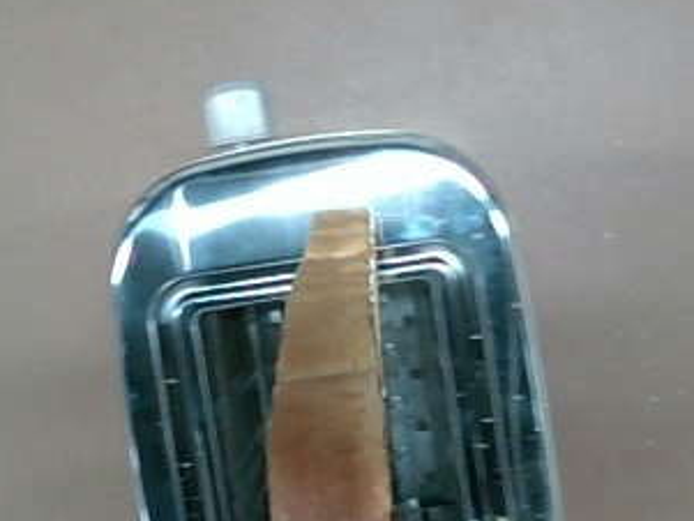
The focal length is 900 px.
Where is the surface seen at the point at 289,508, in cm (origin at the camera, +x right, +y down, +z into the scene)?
(-0.8, 3.7, 13.6)

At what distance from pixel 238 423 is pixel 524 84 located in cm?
26.8

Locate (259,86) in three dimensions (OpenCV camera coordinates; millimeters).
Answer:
(-49, -98, 502)

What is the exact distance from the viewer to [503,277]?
0.32 m

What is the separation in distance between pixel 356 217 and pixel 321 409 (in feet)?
0.22

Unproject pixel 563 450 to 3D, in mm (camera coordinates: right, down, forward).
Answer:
(125, 109, 512)

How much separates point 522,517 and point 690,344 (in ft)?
0.73

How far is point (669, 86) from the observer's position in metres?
0.49

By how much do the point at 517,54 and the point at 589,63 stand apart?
4.1 cm

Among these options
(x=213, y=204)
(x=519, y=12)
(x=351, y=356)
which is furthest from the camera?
(x=519, y=12)

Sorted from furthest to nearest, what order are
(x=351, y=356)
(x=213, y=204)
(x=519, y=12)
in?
1. (x=519, y=12)
2. (x=213, y=204)
3. (x=351, y=356)

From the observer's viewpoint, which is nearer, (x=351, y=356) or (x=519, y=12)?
(x=351, y=356)

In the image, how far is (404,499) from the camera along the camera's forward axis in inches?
13.95

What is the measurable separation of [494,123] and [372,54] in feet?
0.26

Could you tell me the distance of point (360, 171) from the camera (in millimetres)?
319

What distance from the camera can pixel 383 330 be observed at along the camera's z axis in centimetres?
34.0

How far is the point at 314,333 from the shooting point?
0.16 meters

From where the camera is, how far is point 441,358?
0.33 m

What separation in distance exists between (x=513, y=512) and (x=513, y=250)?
0.10 meters

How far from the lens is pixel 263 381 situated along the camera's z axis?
33.6 centimetres

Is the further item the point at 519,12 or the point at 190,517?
the point at 519,12

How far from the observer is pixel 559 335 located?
506 mm

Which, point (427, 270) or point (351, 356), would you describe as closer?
point (351, 356)
